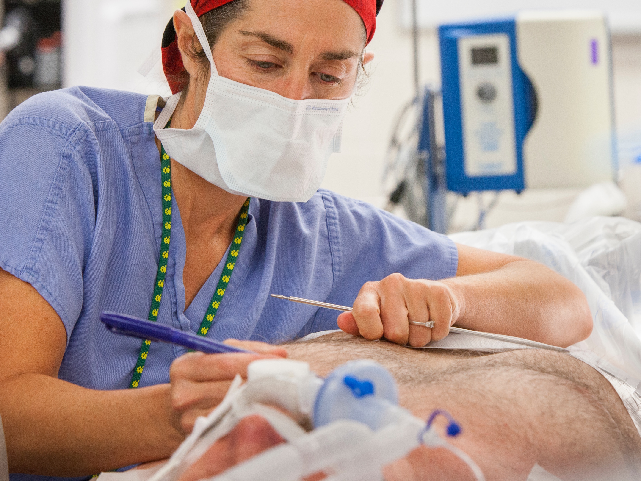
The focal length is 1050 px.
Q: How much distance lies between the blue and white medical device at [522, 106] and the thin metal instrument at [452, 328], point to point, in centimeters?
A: Approximately 78.8 centimetres
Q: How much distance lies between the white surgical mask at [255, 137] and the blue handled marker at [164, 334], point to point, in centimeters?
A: Approximately 34.7 centimetres
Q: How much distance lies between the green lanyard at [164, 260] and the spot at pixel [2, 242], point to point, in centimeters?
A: Approximately 17.8 centimetres
